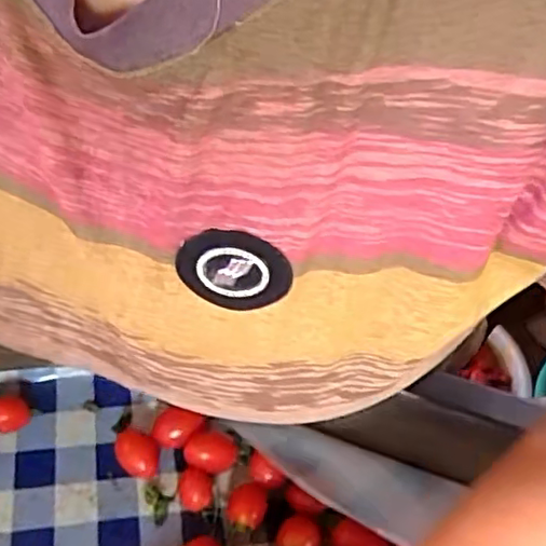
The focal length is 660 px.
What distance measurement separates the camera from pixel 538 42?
0.16 meters

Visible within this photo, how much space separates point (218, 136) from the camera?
0.19 meters

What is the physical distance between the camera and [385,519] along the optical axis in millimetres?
344

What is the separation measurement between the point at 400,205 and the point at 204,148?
6.0 centimetres

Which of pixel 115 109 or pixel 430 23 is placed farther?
pixel 115 109

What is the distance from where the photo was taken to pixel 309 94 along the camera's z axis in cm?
18.0

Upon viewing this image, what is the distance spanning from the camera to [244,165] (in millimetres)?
196

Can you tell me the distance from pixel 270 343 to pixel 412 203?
0.07 metres

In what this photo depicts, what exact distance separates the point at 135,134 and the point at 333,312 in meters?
0.09

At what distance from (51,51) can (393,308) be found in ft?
0.44

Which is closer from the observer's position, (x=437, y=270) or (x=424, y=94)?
(x=424, y=94)

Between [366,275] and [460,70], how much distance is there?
0.218 ft

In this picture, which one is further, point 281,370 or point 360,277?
point 281,370

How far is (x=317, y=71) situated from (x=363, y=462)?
0.26 m

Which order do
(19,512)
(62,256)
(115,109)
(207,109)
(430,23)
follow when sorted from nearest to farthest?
(430,23)
(207,109)
(115,109)
(62,256)
(19,512)

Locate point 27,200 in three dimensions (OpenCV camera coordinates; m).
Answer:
(-0.084, -0.025, 0.221)

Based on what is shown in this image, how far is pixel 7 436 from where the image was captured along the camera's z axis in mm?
404

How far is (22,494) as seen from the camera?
1.267 feet

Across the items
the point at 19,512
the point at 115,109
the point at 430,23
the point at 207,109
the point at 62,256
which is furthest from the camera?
the point at 19,512

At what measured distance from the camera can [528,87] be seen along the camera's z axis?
6.31 inches

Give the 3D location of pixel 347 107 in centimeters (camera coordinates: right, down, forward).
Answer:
(2.0, -4.4, 17.8)

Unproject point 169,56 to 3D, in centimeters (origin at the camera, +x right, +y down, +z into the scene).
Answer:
(-3.0, -6.3, 19.1)

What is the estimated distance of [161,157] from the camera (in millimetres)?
203
